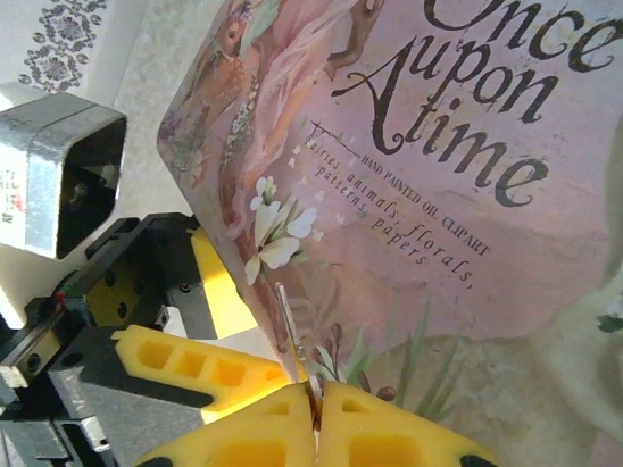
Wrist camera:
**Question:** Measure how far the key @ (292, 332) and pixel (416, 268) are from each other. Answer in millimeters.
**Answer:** I get 41 mm.

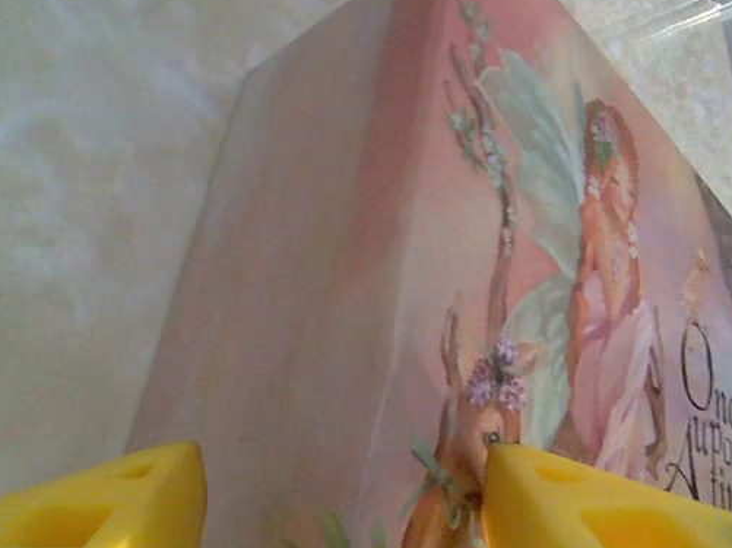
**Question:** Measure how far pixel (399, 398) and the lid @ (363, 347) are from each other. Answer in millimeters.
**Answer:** I get 10 mm.

